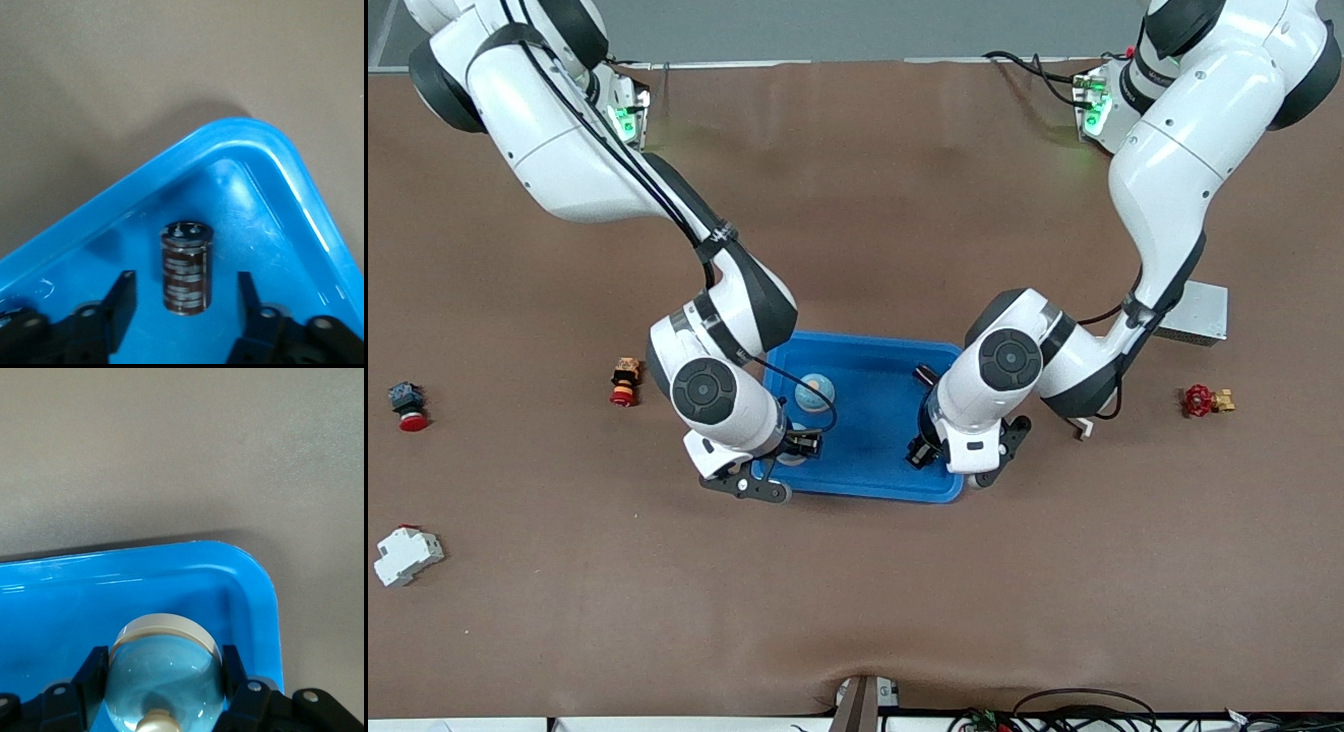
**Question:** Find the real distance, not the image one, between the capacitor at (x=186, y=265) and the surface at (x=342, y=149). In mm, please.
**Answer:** Approx. 117mm.

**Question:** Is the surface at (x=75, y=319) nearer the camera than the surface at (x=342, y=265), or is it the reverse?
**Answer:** The surface at (x=75, y=319).

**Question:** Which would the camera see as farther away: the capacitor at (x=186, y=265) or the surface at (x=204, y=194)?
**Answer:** The surface at (x=204, y=194).

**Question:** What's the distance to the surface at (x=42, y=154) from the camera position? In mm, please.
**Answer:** Approx. 165mm.

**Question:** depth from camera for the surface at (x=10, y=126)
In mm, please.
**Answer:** Approx. 160mm.

